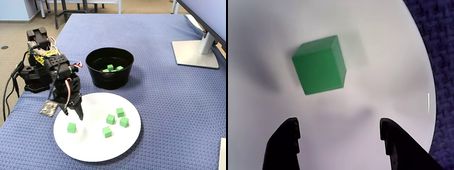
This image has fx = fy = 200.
Query: What is the true 3D distance from the white plate seen at (387, 53) to the point at (404, 123)? Roughly is fine.
Result: My estimate is 5 cm.
Query: Need depth of the lone green cube seen at (320, 65) from the camera. Roughly is fine.
Result: It's 9 cm away.
Query: Range to the white plate seen at (387, 53)? Roughly is fine.
Result: I'd estimate 10 cm.
Query: Say the depth of the point at (288, 99). Roughly is fine.
Result: The point at (288, 99) sits about 11 cm away.
Query: How far away does the point at (404, 123) sit from the point where this was shot? Roughly is fine.
Result: I'd estimate 12 cm.
Query: Tell me the distance between the camera and the point at (380, 115). Roughly is fine.
Result: 12 cm or so.
